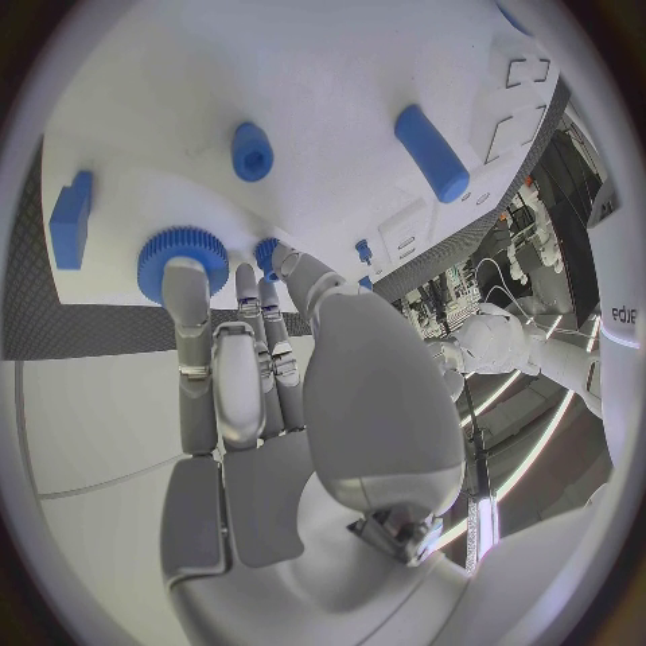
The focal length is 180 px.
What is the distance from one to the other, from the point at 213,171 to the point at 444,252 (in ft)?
1.52

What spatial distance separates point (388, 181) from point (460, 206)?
15.4 cm

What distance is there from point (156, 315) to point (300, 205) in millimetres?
164

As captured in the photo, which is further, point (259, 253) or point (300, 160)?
point (259, 253)

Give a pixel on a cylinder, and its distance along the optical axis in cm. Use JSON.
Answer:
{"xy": [431, 151], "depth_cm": 5.6}

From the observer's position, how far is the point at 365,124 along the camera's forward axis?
0.06 m

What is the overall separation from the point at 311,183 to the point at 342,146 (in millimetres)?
23

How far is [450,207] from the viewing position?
16.2 cm

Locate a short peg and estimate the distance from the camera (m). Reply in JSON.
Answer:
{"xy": [253, 151], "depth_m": 0.045}

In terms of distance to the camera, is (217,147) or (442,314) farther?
(442,314)

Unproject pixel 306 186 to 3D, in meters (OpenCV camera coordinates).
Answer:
(-0.006, -0.058, 0.086)

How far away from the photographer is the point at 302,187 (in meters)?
0.09

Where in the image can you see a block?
(70, 220)

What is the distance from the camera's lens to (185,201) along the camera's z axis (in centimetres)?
7.0

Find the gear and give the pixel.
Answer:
[154, 268]

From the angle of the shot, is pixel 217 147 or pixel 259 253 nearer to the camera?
pixel 217 147

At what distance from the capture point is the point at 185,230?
0.08m

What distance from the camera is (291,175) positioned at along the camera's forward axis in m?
0.08

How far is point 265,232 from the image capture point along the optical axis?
11.9cm

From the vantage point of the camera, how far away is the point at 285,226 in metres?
0.11

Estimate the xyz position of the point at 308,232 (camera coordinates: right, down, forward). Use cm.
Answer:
(-0.6, -5.1, 12.2)
